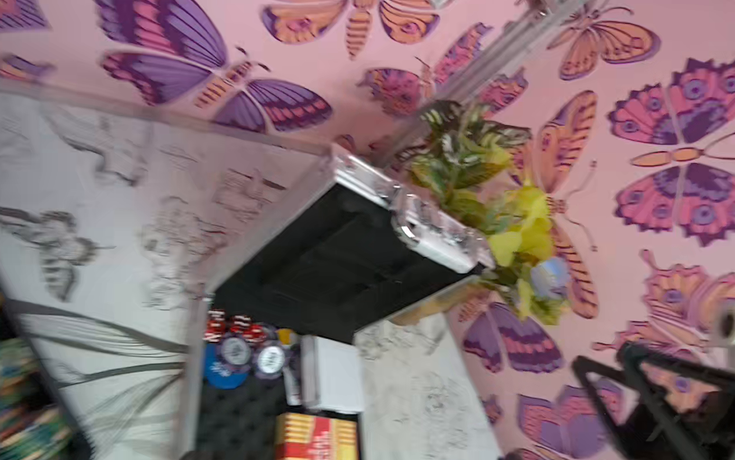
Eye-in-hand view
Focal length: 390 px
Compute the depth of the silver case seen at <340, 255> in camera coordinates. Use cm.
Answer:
36.6 cm
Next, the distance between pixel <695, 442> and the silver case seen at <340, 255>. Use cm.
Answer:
29.2 cm
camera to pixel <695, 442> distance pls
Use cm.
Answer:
26.6 cm
